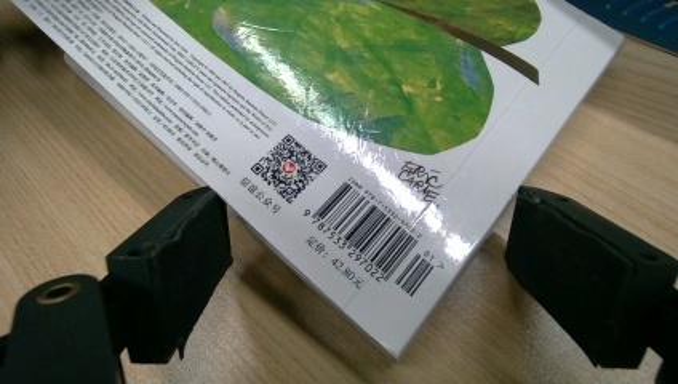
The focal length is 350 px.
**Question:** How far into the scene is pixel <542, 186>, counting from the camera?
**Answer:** 11.0 centimeters.

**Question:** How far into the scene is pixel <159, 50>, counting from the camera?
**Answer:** 11.3 centimeters.

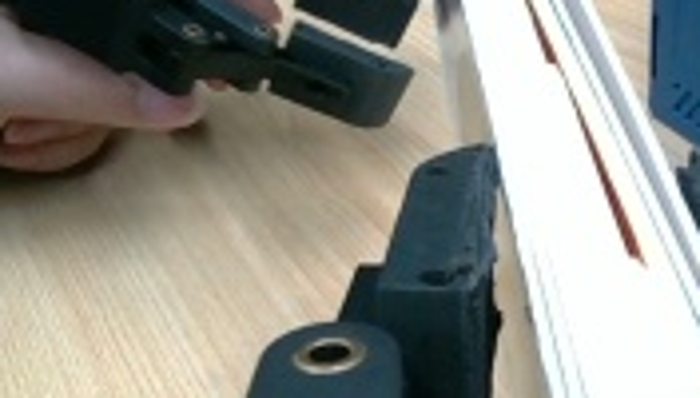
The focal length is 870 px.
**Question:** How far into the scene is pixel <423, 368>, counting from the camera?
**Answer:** 7.9 centimeters.

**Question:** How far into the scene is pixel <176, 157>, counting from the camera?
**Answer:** 33.5 centimeters.

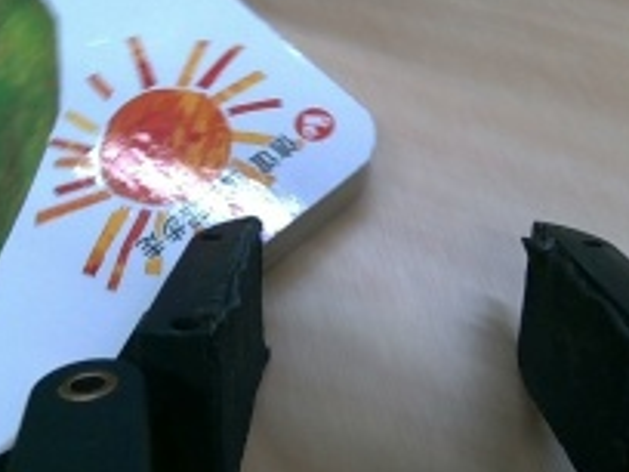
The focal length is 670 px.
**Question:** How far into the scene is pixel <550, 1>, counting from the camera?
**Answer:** 14.2 centimeters.

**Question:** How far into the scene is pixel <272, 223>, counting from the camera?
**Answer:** 11.1 centimeters.

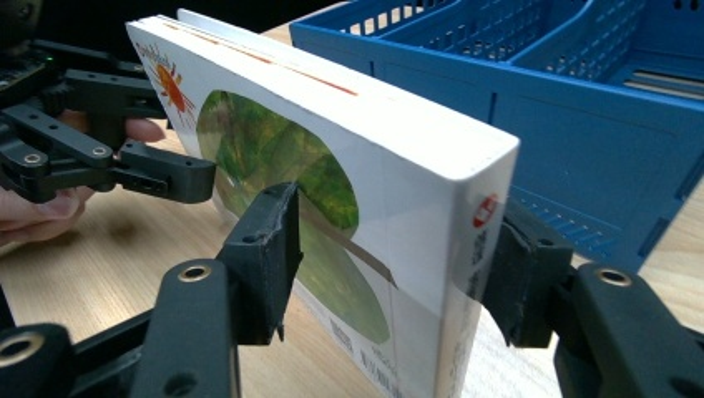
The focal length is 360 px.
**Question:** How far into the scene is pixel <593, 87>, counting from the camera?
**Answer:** 14.5 centimeters.

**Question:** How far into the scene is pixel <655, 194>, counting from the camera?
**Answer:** 14.9 centimeters.

